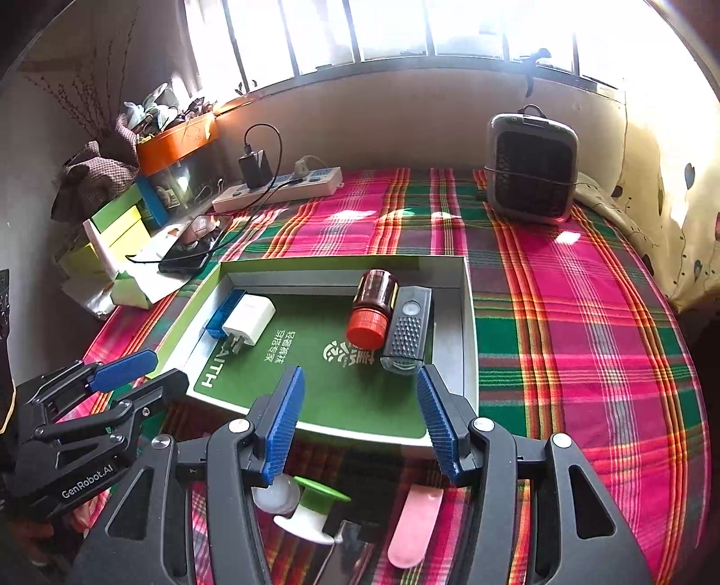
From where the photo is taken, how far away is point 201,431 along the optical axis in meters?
0.170

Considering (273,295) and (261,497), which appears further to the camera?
(273,295)

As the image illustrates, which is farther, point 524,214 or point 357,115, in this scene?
point 357,115

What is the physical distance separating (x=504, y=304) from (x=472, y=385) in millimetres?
99

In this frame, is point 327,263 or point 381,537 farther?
point 327,263

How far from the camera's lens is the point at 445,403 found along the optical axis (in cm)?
8.6

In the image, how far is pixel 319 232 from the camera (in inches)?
13.04

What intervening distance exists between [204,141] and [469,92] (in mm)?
574

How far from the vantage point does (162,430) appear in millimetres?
173

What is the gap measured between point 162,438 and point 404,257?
200mm

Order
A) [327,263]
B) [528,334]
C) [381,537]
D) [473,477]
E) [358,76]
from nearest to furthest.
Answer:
[473,477] < [381,537] < [528,334] < [327,263] < [358,76]

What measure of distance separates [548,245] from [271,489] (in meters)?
0.343

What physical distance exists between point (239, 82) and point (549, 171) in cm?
66.3

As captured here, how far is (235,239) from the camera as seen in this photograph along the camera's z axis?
1.239ft

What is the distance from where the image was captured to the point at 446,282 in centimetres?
22.5

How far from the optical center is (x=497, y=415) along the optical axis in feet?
0.490

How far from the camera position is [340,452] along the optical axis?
15.2 cm

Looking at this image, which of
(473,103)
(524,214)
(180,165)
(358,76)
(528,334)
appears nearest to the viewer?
(528,334)

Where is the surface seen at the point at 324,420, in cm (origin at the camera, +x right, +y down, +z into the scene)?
(-2.2, 7.7, 16.9)

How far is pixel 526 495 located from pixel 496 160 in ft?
1.056

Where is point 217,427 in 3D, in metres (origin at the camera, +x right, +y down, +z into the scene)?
(-0.105, 0.093, 0.172)

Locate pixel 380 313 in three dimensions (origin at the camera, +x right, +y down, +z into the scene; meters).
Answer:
(0.016, 0.008, 0.191)

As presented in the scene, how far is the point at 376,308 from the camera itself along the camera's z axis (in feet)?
0.633
